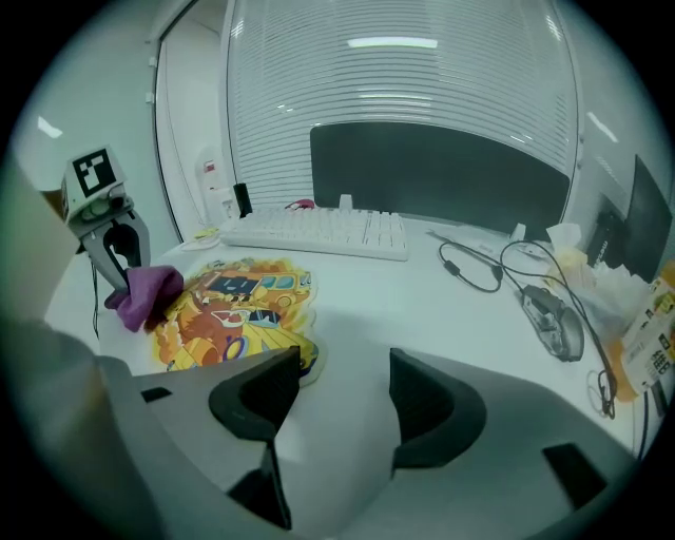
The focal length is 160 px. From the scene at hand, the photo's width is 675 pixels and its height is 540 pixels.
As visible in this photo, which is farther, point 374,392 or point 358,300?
point 358,300

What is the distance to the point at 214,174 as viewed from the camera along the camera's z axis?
119.3 centimetres

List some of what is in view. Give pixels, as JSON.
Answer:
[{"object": "cloth", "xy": [146, 292]}]

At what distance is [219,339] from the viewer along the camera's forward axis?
0.12m

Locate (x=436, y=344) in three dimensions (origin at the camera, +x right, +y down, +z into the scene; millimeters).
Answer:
(84, 64, 118)

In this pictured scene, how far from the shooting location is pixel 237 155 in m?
0.50

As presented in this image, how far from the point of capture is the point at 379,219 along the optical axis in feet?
0.95

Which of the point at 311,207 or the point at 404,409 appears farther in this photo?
the point at 311,207

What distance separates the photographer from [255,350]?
0.12 m

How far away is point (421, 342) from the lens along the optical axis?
12.1 centimetres

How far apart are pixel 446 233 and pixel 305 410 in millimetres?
382

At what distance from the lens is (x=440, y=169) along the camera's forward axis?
0.32 metres

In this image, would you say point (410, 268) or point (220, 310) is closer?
point (220, 310)

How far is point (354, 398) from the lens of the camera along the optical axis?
0.09 meters

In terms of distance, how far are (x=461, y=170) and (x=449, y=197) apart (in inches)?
3.08

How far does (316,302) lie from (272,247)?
0.543 ft

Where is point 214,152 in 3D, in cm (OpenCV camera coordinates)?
(-125.5, -119.6, 114.4)

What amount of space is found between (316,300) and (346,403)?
0.10 meters
